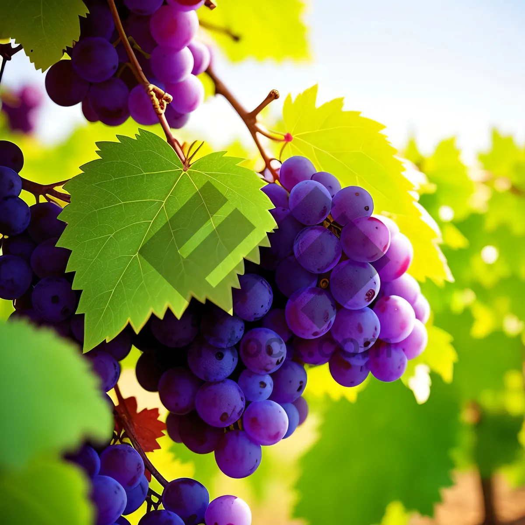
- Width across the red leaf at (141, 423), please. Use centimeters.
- Edge to edge, the red leaf at (141, 423) spans 2.6 cm.
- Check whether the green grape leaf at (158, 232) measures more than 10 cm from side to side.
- no
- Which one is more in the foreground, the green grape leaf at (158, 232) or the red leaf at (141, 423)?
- Between the green grape leaf at (158, 232) and the red leaf at (141, 423), the one more in the foreground is the green grape leaf.
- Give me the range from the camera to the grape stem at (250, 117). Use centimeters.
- The grape stem at (250, 117) has a depth from the camera of 35.9 cm.
